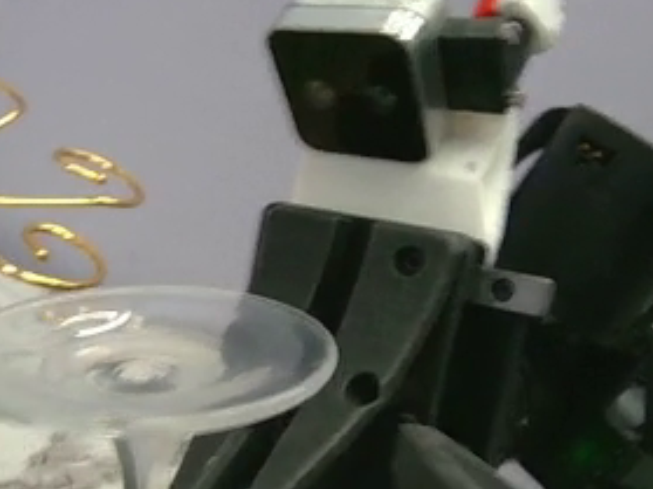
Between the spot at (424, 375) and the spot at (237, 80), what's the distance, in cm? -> It's about 73.1 cm.
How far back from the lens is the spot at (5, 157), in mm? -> Close to 1030 mm.
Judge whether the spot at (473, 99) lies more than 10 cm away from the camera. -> yep
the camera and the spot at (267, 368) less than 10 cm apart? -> nope
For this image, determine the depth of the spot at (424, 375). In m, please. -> 0.219 m.
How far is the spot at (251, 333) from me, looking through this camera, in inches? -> Around 6.9 in.
